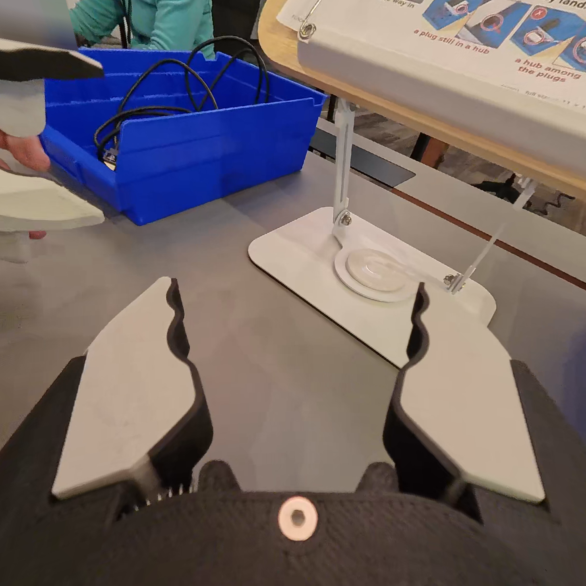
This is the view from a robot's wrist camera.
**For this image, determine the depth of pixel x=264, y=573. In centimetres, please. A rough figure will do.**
I'd estimate 4 cm.

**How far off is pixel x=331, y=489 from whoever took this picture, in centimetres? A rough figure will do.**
The camera is 18 cm from pixel x=331, y=489.

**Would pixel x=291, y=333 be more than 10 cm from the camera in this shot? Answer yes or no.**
Yes.

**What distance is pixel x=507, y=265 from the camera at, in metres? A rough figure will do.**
Somewhere near 0.39 m.

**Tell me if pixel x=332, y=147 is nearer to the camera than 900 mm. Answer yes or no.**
Yes.

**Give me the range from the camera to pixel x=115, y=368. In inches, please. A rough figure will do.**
Estimated at 3 in.

